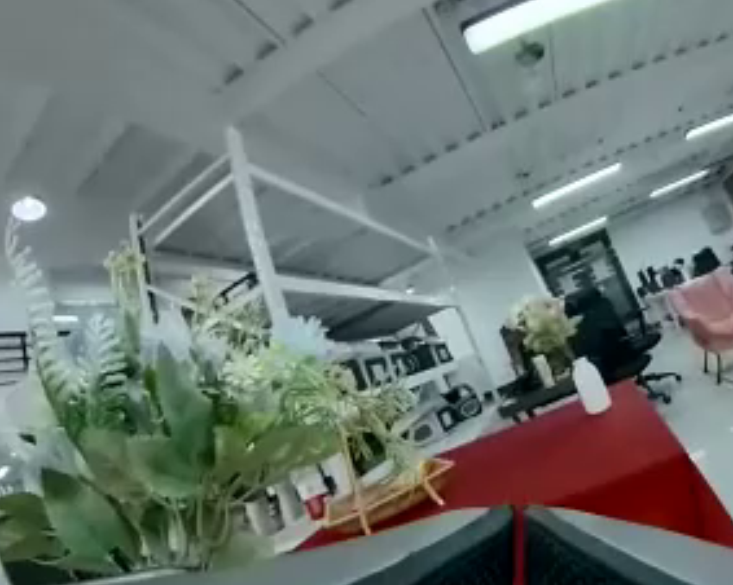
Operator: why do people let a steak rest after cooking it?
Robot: resting helps the meat hold on to its juices when you cut it.
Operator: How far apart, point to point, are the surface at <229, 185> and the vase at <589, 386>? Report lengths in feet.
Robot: approx. 4.3ft
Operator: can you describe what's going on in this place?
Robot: it's an indoor room with a white ceiling and long strip lights, tilted in the view. leafy plants and a woven-looking item are up close near a red-covered table with a white bottle on it. behind that there's a white shelving rack, a dark office chair and a pink chair.
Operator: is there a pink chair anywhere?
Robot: yes, over on the right side
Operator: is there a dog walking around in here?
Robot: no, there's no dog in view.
